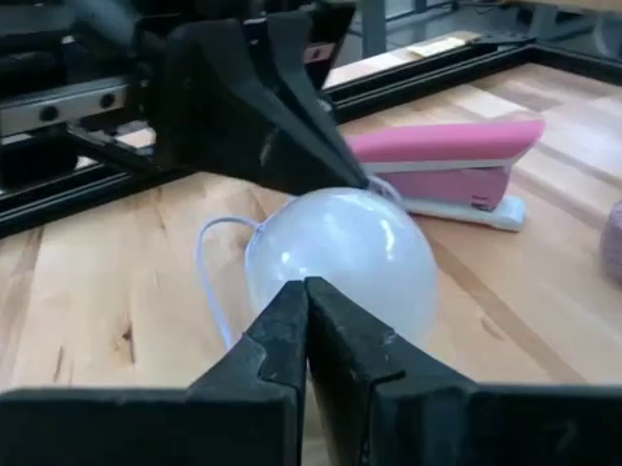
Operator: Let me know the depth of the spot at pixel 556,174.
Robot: roughly 14.0 inches
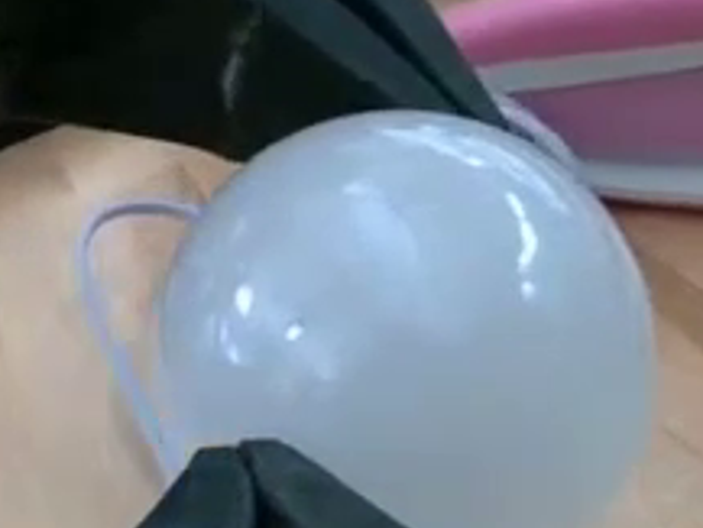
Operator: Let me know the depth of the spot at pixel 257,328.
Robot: roughly 5.1 inches
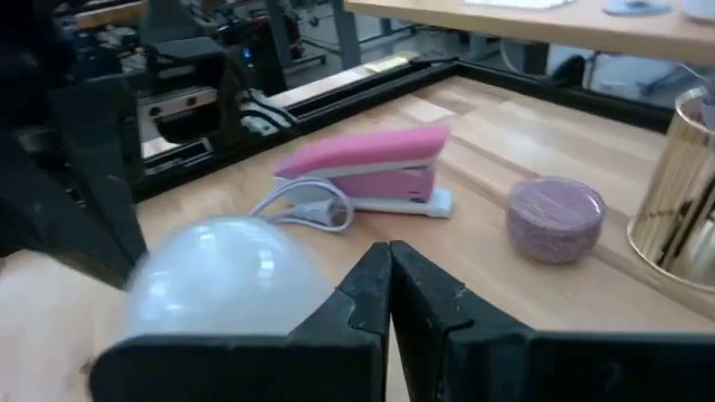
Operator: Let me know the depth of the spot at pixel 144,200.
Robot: roughly 15.7 inches
